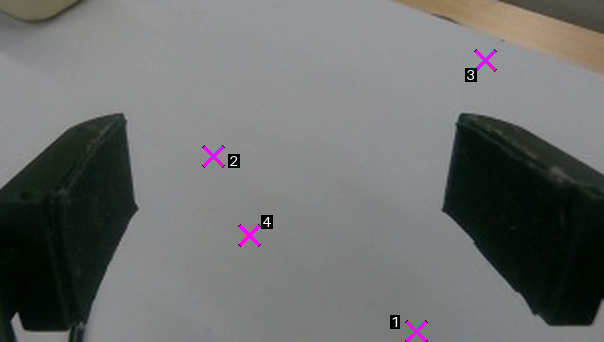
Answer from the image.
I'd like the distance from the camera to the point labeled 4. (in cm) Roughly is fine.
22cm.
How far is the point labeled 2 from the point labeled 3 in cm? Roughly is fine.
22cm.
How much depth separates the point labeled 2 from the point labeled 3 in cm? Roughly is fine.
9cm.
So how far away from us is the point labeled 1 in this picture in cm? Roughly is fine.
21cm.
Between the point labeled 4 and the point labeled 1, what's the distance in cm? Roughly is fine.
9cm.
